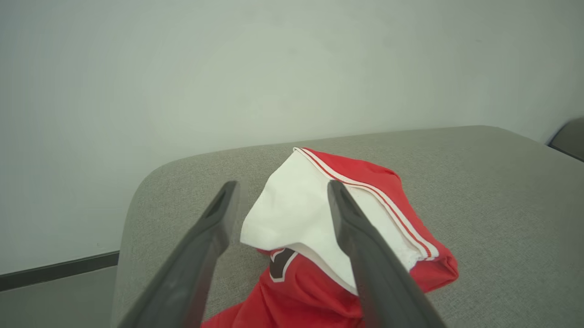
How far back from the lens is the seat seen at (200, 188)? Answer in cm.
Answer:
28.1 cm
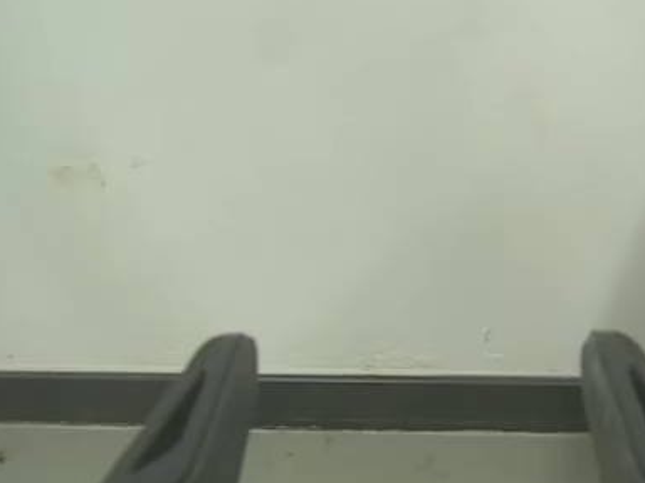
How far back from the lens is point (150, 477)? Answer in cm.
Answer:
8.8 cm
